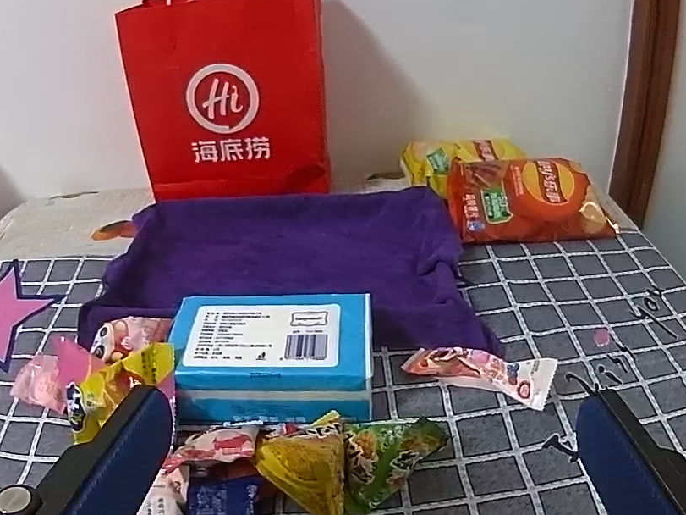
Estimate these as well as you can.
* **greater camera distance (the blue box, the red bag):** the red bag
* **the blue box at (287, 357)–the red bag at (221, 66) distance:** 34 centimetres
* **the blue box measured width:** 10 centimetres
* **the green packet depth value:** 30 centimetres
